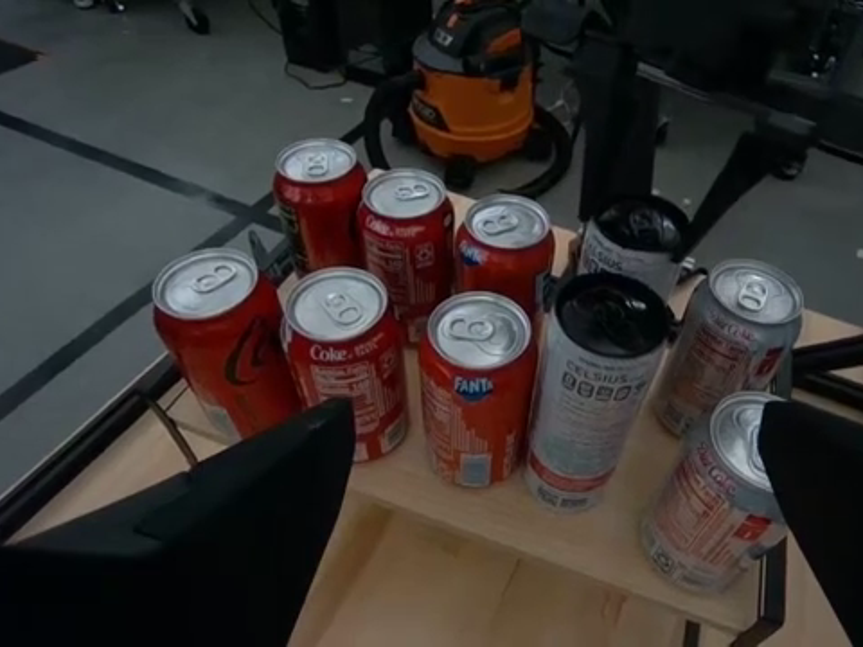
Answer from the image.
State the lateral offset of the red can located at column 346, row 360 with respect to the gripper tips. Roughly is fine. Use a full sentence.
Taken left-right from the claw, the red can located at column 346, row 360 is located 10 cm to the left.
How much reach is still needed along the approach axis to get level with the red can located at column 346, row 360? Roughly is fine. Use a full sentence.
The approach-axis offset between the TCP and the red can located at column 346, row 360 is 18 cm.
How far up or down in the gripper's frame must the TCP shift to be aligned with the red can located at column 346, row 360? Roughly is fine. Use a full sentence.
The TCP, moving up or down in the tool frame to center on the red can located at column 346, row 360, needs to go 6 cm down.
